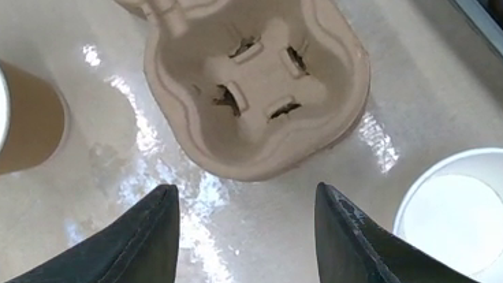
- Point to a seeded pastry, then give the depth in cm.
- There isn't a seeded pastry in this view.
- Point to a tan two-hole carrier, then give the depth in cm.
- [211, 2], 28 centimetres
